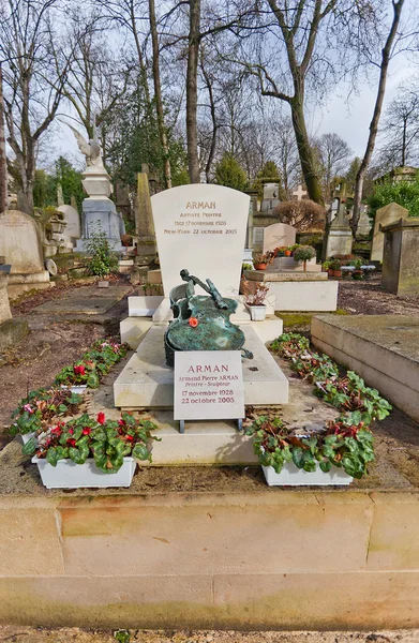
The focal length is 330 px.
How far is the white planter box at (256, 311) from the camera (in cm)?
384.0
